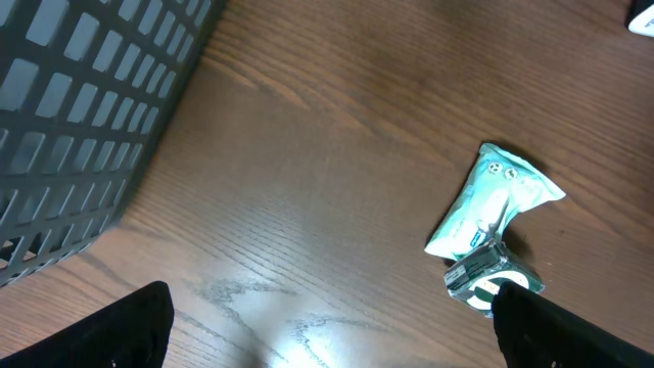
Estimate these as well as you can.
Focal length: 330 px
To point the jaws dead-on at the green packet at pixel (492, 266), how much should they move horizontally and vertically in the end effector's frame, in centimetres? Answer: 14.3 centimetres to the right and 11.9 centimetres down
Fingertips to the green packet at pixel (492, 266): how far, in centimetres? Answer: 24.4 centimetres
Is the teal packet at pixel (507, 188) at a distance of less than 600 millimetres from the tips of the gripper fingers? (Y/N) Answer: Y
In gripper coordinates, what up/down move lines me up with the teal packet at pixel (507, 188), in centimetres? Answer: 6.7 centimetres down
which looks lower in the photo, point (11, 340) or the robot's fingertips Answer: point (11, 340)
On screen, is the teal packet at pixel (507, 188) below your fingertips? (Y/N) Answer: N
